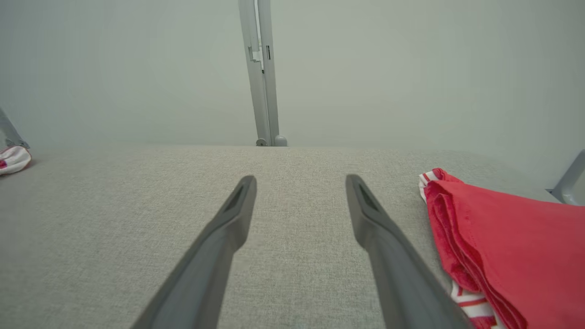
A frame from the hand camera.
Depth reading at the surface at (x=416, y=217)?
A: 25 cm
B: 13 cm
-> A: 25 cm
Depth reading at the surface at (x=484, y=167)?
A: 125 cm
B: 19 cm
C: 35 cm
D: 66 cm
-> C: 35 cm
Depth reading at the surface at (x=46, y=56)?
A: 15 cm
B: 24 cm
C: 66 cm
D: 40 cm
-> C: 66 cm
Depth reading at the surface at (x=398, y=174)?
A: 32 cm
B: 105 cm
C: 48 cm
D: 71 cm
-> A: 32 cm
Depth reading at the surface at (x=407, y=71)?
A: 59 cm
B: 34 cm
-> A: 59 cm
